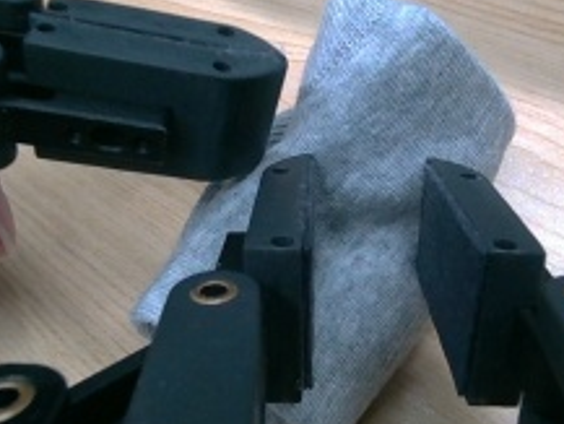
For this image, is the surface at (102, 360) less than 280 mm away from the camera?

yes

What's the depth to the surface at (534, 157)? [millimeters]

133 mm

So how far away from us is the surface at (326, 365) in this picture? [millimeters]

91 mm

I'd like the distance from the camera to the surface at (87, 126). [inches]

3.7 in

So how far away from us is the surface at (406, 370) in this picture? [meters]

0.114 m

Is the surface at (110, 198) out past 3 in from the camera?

yes

